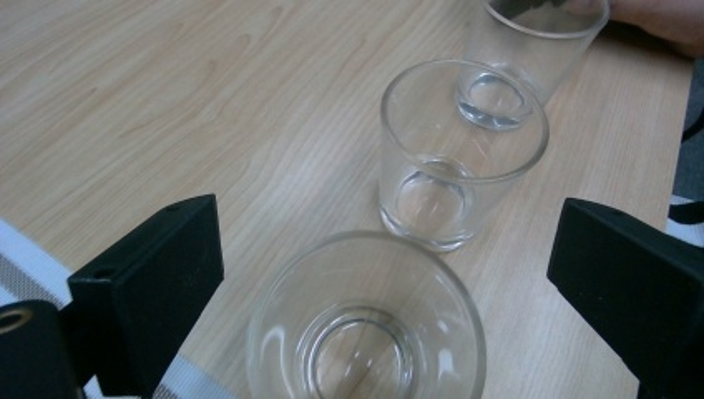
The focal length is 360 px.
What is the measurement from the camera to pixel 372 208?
0.232 meters

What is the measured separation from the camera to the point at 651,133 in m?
0.264

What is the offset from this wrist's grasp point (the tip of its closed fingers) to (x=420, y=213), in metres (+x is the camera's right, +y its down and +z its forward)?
(0.024, -0.001, 0.063)

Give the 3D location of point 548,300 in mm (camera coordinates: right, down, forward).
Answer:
(111, 56, 202)

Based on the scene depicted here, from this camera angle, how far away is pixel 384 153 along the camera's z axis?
17.3 centimetres

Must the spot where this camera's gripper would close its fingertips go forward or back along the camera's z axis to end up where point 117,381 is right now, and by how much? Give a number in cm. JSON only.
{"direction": "back", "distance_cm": 5.1}

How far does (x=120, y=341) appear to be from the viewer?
60mm

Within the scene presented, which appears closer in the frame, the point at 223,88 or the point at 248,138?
the point at 248,138

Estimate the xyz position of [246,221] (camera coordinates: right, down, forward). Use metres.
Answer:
(-0.066, 0.014, 0.226)

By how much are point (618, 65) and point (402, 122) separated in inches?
9.24

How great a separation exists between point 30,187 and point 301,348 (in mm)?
215

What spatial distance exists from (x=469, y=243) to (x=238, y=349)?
144 millimetres

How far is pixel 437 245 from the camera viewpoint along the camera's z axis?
0.666 ft

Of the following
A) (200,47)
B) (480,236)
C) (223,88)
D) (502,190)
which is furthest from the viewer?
(200,47)

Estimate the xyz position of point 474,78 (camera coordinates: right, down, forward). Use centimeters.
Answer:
(6.1, -6.1, 18.0)

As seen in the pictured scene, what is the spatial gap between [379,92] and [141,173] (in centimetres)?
18.3

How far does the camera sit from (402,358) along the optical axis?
0.185 metres

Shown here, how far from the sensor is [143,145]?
258 millimetres

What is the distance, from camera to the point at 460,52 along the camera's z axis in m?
0.312

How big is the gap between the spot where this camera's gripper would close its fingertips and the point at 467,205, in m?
0.064

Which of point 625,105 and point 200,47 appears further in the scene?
point 200,47

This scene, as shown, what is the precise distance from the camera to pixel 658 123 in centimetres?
26.9

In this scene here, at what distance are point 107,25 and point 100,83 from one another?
0.265 feet

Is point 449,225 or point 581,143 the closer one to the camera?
point 449,225

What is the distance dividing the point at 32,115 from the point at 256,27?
19.0cm

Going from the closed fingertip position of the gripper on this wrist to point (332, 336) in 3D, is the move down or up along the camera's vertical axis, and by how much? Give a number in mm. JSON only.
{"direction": "down", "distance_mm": 65}

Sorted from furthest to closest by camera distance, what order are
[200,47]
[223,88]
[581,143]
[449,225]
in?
[200,47] → [223,88] → [581,143] → [449,225]
